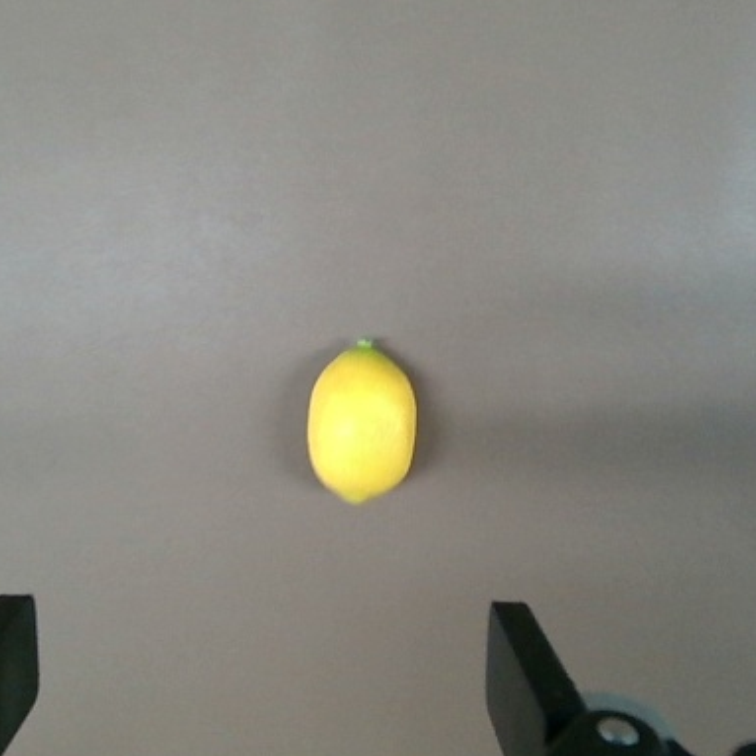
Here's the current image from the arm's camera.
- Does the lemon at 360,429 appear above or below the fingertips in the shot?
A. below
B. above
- B
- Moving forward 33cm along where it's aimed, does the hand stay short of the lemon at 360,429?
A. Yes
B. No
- B
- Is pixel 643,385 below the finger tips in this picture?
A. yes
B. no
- B
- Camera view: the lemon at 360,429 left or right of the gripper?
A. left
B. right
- B
